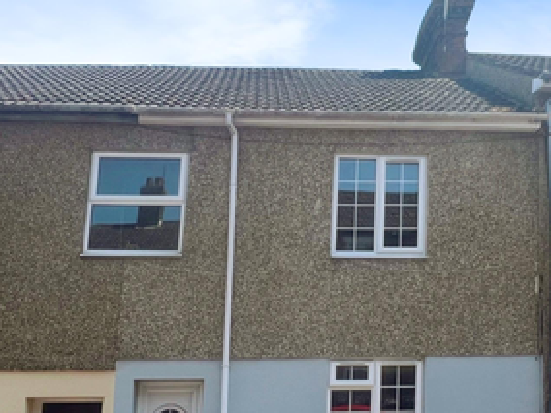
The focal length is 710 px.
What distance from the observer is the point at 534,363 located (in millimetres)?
8610

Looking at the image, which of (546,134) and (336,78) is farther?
(336,78)

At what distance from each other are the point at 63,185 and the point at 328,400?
4.14 meters

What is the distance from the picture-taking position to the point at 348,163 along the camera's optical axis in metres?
8.96

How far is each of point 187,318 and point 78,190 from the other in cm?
206

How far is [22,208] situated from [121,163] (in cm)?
130

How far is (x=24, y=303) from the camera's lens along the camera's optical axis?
27.2 feet

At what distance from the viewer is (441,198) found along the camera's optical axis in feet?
29.0

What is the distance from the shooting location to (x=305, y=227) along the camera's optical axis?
343 inches

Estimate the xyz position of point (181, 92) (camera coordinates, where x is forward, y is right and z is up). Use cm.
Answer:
(996, -133, 161)

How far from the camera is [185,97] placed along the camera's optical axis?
9442 millimetres

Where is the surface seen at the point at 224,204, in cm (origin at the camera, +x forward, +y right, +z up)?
(869, -63, 2)

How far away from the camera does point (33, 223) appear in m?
8.50

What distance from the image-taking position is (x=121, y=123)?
344 inches

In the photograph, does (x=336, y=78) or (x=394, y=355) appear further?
(x=336, y=78)

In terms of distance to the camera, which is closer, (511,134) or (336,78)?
(511,134)

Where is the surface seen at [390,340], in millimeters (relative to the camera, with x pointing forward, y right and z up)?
(8522, 1392, -1617)

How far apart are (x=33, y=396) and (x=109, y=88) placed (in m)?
4.37

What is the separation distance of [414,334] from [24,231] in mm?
4870

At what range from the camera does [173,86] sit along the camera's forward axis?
10.6 m

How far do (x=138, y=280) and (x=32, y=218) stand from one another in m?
1.50
